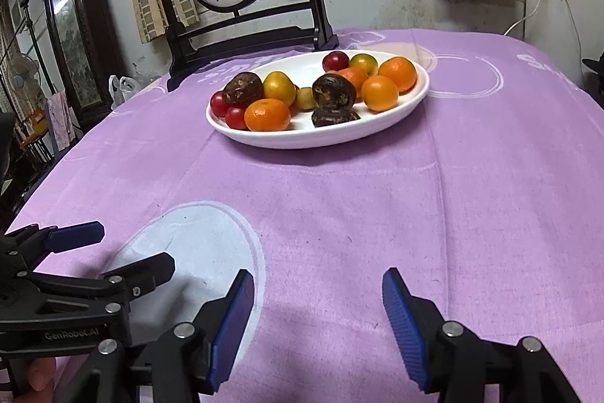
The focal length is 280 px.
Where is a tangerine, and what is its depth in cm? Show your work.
Location: (268, 113)
Endpoints: (244, 114), (290, 114)
Span in pixels = 290 - 244 = 46 px
Physical span ≈ 4.3 cm
Distance = focal length * physical span / span in pixels = 280 * 4.3 / 46 = 26.2 cm
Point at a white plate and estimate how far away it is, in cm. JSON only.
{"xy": [304, 69], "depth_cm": 38.9}
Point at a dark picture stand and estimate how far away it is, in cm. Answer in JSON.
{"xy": [319, 36], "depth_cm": 43.9}
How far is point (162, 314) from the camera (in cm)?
15.6
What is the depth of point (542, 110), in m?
0.240
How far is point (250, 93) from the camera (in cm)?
25.8
